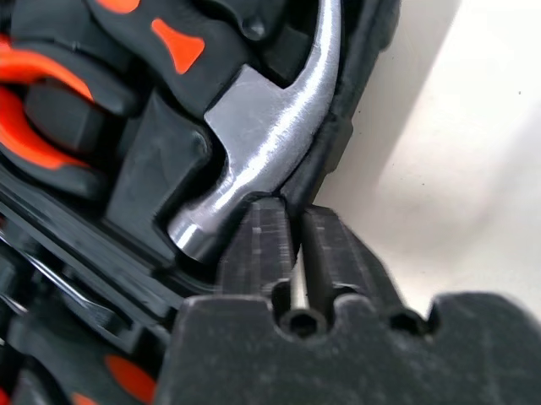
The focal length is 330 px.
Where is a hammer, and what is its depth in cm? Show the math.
Position in the image: (265, 124)
Edges: (171, 238), (341, 28)
Apparent size = sqrt((341 - 171)^2 + (238 - 28)^2) = 270 px
Actual size ≈ 8.9 cm
Distance from the camera = focal length * actual size / apparent size = 330 * 8.9 / 270 = 10.9 cm
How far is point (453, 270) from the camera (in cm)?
10.9
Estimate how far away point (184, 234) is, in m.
0.114
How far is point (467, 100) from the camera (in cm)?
10.5
